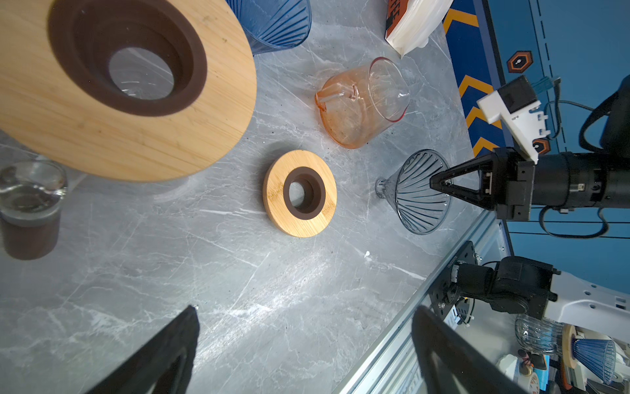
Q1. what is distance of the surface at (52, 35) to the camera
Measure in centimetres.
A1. The surface at (52, 35) sits 9.2 centimetres from the camera.

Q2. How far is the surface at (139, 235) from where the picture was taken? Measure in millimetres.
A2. The distance from the camera to the surface at (139, 235) is 201 millimetres.

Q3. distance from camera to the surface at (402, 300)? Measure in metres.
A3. The depth of the surface at (402, 300) is 0.393 metres.

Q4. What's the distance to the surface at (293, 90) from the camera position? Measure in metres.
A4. The estimated depth of the surface at (293, 90) from the camera is 0.301 metres.

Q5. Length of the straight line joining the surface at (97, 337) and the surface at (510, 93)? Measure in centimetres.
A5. The real-world distance between the surface at (97, 337) and the surface at (510, 93) is approximately 46.4 centimetres.

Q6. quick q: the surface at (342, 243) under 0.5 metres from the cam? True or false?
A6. true

